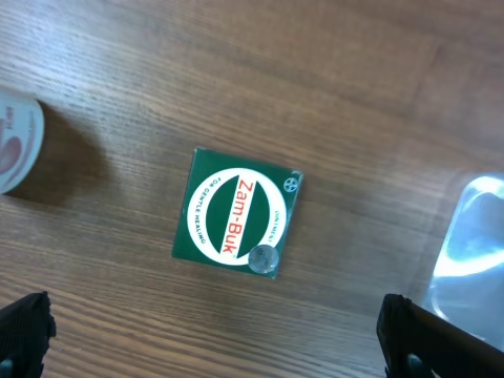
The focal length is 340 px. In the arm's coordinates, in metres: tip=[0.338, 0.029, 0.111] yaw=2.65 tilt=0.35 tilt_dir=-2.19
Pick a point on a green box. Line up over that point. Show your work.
Green box: at (240, 197)
Spot straight below the gripper: (207, 232)
Offset right in the picture ≈ 0.018 m
Offset up in the picture ≈ 0.020 m
Picture right, in the arm's axes = (cos(yaw), sin(yaw)) = (cos(2.65), sin(2.65)) = (-0.882, 0.472)
Picture up, in the arm's axes = (-sin(yaw), cos(yaw)) = (-0.472, -0.882)
Move = offset right · picture right + offset up · picture up = 0.018 · (-0.882, 0.472) + 0.020 · (-0.472, -0.882) = (-0.025, -0.009) m
Target = tip + move = (0.338, 0.029) + (-0.025, -0.009) = (0.313, 0.020) m
Distance to move = √((-0.025)² + (-0.009)²) = 0.027 m
Already lined up (within 0.02 m)? 0.027 ≥ 0.02, so no
